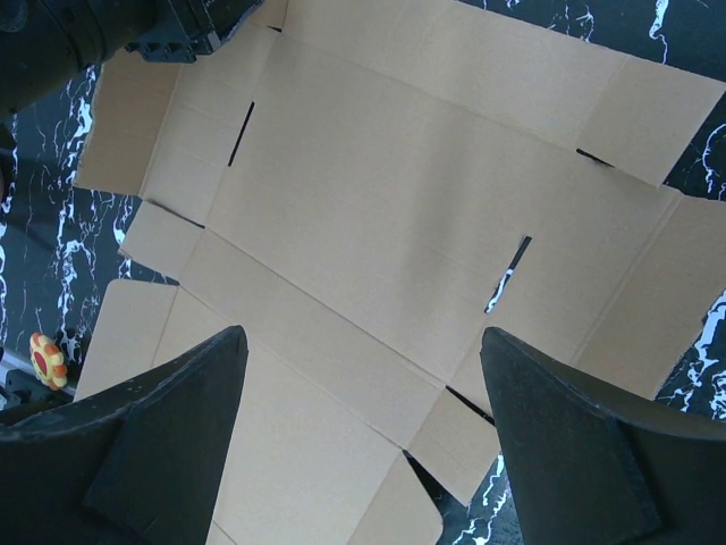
the cardboard at x=396, y=206 camera range (cm): 33.4
the spot at x=707, y=392 or the spot at x=77, y=128 farther away: spot at x=77, y=128
extra depth of the spot at x=678, y=178 over the spot at x=51, y=518 (cm): 20.2
which farther the spot at x=701, y=35 vs the spot at x=163, y=420: spot at x=701, y=35
